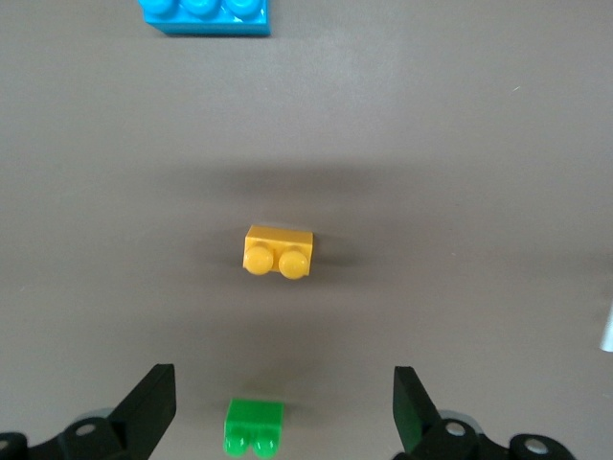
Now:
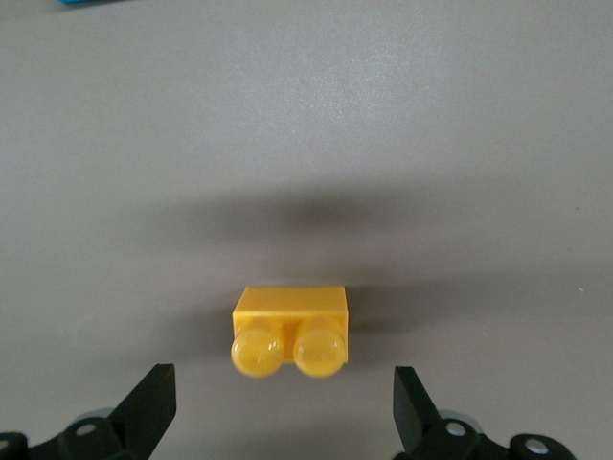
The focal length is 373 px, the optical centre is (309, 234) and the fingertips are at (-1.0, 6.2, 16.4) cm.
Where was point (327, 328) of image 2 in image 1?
[299, 252]
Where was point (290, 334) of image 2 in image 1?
[277, 254]
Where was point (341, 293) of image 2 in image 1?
[311, 235]
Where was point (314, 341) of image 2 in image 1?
[291, 259]
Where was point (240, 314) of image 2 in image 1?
[249, 239]
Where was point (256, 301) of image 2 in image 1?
[258, 233]
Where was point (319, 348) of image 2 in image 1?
[293, 263]
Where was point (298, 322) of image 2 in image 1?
[283, 248]
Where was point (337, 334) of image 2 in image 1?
[305, 256]
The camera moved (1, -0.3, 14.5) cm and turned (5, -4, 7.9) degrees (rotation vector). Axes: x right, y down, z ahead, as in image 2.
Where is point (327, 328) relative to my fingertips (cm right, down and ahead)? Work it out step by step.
Same point in image 1: (299, 252)
Lens distortion: small
Corrected for the turn = (299, 252) rotated by (-5, 4, -7.9) degrees = (330, 284)
Shift in y = 284 - 328 = -44 px
Pixels from centre = 284 - 234 = 50 px
Depth = (focal length × move down - pixels from centre × move ahead) / shift = (373 × (-0.3) - 50 × 14.5) / (-44) = (-111.9 - 725) / (-44) = -836.9 / (-44) = 19.0 cm
Right of the camera = (x - centre x) × depth / focal length = (327 - 309) × 19.0 / 373 = 0.9 cm
Down from the camera = (y - centre y) × depth / focal length = (328 - 234) × 19.0 / 373 = 4.8 cm
From the fingertips = (right, down, depth) - fingertips = (0.9, 4.8, 19.0) - (-1.0, 6.2, 16.4) = (1.9, -1.4, 2.6) cm
Between the fingers? no
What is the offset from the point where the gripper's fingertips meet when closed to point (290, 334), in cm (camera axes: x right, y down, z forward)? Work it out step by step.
Same point in image 1: (277, 254)
Lens distortion: small
Corrected for the turn = (277, 254) rotated by (-5, 4, -7.9) degrees = (308, 289)
Shift in y = 289 - 334 = -45 px
Pixels from centre = 289 - 234 = 55 px
Depth = (focal length × move down - pixels from centre × move ahead) / shift = (373 × (-0.3) - 55 × 14.5) / (-45) = (-111.9 - 797.5) / (-45) = -909.4 / (-45) = 20.2 cm
Right of the camera = (x - centre x) × depth / focal length = (290 - 309) × 20.2 / 373 = -1.0 cm
Down from the camera = (y - centre y) × depth / focal length = (334 - 234) × 20.2 / 373 = 5.4 cm
From the fingertips = (right, down, depth) - fingertips = (-1.0, 5.4, 20.2) - (-1.0, 6.2, 16.4) = (0.0, -0.8, 3.8) cm
Between the fingers? no
